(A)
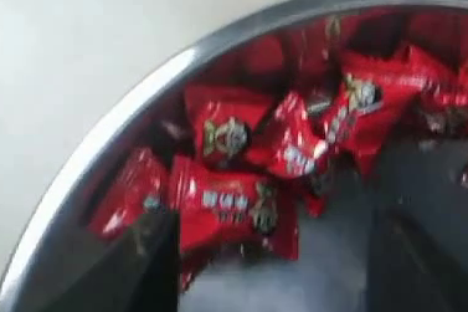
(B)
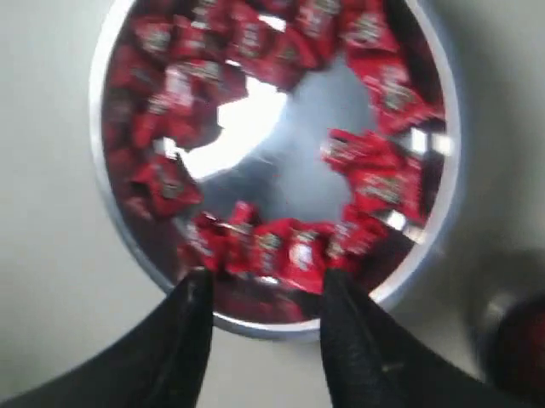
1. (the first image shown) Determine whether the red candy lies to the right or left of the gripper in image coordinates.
Left.
